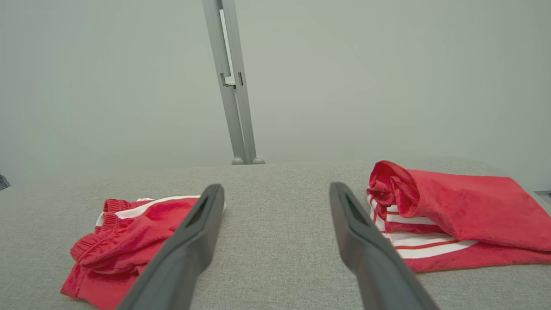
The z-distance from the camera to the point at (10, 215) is 44.3 cm.
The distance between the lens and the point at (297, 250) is 31.0 cm.
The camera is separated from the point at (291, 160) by 83.7 cm.
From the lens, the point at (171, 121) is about 83.1 cm away.
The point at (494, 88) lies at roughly 69.5 cm from the camera.
